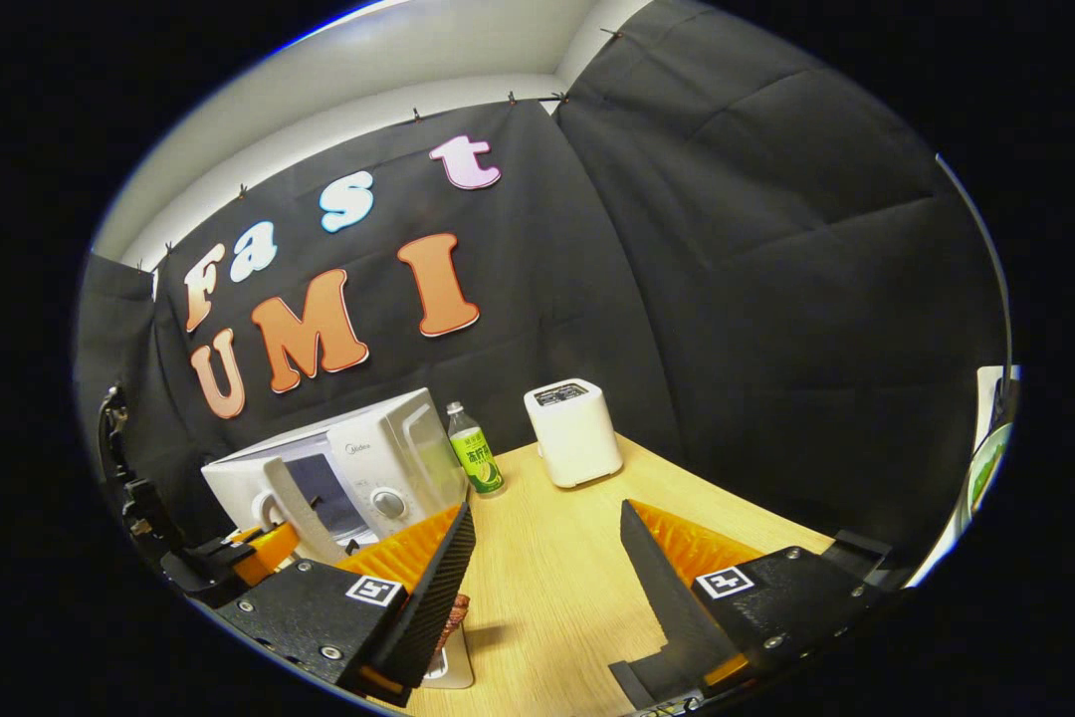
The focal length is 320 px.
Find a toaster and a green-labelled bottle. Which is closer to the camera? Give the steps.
Toaster: pixel (574, 430), depth ~ 48.1 cm
Green-labelled bottle: pixel (478, 452), depth ~ 55.2 cm
Comparison: 48.1 < 55.2
Answer: toaster
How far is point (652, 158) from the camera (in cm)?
64.1
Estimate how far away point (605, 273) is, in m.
0.853
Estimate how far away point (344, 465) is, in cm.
32.0
